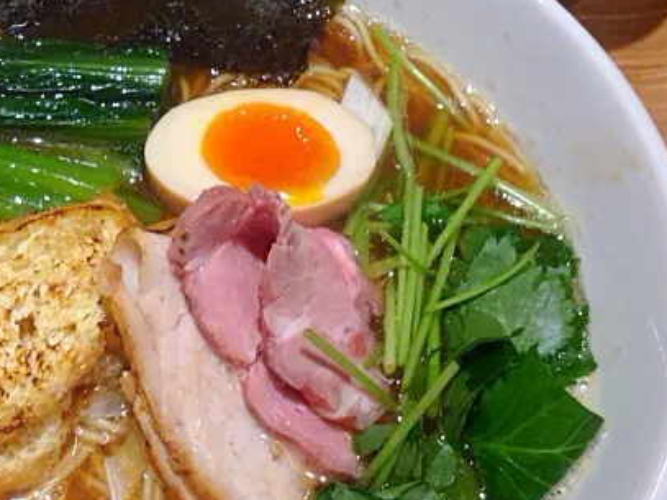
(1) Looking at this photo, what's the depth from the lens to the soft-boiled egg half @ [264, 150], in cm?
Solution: 31.0 centimetres
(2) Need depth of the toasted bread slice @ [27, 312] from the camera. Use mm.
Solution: 275 millimetres
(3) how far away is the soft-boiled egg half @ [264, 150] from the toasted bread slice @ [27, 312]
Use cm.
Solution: 7.3 centimetres
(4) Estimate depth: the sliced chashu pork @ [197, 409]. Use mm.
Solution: 270 millimetres
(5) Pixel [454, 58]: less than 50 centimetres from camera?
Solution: yes
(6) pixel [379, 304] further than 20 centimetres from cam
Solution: yes
